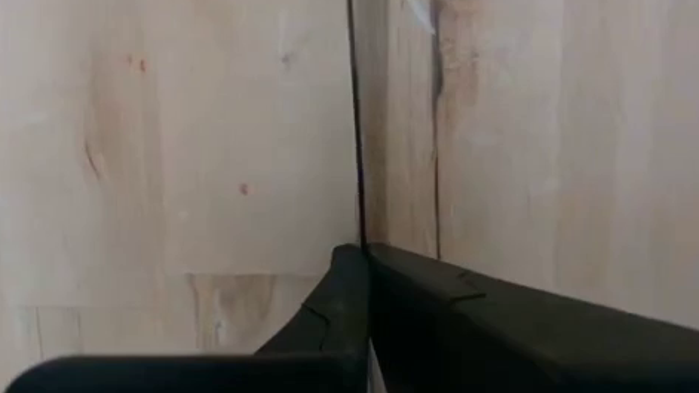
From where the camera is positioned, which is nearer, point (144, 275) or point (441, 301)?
point (441, 301)

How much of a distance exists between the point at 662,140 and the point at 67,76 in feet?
0.43

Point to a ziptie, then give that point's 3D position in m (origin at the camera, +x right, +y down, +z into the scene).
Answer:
(353,73), at (0.001, -0.027, 0.104)

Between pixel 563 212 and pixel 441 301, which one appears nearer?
pixel 441 301

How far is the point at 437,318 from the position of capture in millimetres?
68

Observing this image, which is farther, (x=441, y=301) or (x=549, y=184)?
(x=549, y=184)

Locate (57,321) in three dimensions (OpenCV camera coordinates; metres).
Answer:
(-0.072, 0.031, 0.114)

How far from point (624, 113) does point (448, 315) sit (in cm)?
6.7

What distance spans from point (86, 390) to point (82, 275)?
0.294ft

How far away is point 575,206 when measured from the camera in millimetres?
105

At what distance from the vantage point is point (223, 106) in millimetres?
106

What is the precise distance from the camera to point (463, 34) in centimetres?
10.2

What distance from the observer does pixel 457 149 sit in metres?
0.10

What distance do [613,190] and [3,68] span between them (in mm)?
141

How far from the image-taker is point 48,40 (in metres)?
0.11

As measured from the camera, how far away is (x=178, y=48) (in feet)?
0.34

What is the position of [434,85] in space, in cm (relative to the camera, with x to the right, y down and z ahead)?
(1.8, -2.4, 10.4)

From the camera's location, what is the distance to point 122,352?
115 mm
